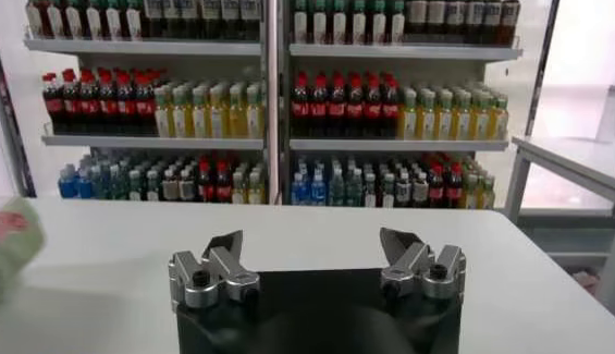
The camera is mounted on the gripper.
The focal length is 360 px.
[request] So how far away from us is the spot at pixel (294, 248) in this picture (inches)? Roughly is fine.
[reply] 20 in
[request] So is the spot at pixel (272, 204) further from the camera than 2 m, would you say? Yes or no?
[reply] no
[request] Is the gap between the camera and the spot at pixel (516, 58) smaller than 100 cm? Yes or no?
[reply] no
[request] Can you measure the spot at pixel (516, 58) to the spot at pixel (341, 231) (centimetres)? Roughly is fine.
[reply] 119 cm
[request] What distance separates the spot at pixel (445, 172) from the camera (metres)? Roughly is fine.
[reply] 1.46 m
